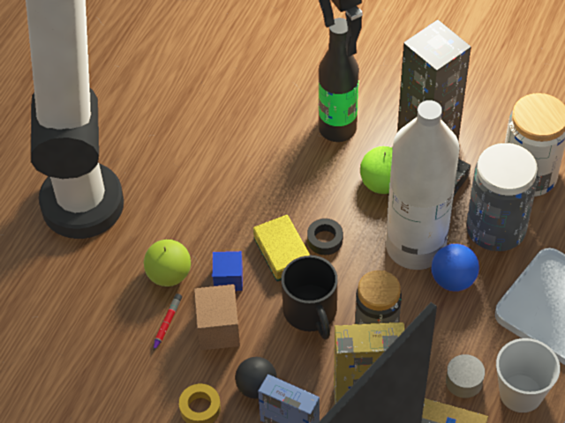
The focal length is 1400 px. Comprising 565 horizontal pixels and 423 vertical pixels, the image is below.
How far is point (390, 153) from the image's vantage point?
6.728 ft

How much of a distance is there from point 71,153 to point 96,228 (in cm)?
17.4

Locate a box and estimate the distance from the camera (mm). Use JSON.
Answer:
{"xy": [434, 75], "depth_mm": 1953}

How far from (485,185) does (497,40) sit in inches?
16.72

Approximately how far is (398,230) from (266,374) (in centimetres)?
28.0

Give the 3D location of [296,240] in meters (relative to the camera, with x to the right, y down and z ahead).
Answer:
(0.020, 0.041, 2.011)

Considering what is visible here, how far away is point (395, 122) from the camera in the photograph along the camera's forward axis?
7.107 feet

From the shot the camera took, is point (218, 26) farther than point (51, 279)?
Yes

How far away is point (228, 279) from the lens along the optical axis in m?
1.97

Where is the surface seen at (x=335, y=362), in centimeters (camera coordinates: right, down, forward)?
(6.9, 19.5, 179.3)

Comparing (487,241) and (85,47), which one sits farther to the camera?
(487,241)

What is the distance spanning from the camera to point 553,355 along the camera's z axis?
183.9 cm

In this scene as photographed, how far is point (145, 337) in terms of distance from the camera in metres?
1.96

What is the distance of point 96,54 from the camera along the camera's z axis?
226.1 cm

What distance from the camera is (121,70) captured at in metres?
2.24

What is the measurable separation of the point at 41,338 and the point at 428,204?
0.57 m

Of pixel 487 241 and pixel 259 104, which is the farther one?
pixel 259 104

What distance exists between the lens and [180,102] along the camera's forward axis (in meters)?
2.20

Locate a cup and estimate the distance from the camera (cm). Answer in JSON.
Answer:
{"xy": [526, 374], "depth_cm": 190.1}
